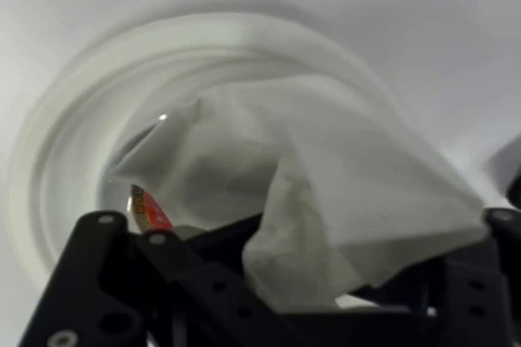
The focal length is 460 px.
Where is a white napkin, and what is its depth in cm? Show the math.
Position in the image: (290, 147)
Edge pixels: (199, 95), (405, 267)
Size in pixels = √((405 − 199)² + (267 − 95)²) = 268 px
True size ≈ 7.7 cm
Depth = focal length × true size / size in pixels = 460 × 7.7 / 268 = 13.2 cm
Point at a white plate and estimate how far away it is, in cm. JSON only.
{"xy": [184, 54], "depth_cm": 15.6}
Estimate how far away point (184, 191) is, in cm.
15.4
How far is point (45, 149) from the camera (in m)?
0.169
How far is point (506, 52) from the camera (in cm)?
16.0
